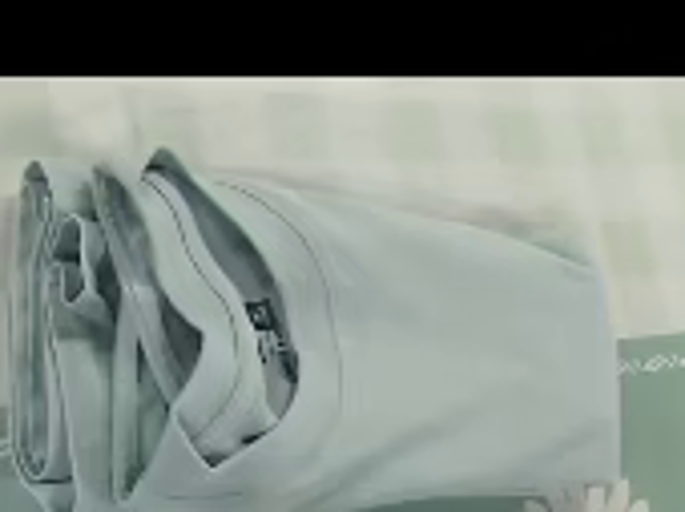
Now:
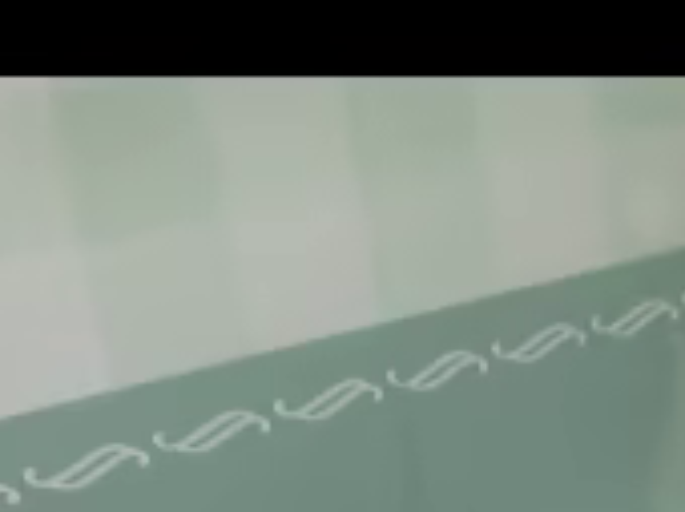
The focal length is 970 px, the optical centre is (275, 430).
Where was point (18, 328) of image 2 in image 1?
out of view
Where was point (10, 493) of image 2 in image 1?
out of view
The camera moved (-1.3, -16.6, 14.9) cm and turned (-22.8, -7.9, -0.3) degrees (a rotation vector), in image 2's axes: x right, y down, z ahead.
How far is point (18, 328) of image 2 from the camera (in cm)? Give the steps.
Match in image 1: out of view, so can't triangulate
Depth: about 23.7 cm
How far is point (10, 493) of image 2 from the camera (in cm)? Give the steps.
Match in image 1: out of view, so can't triangulate
Depth: about 24.3 cm
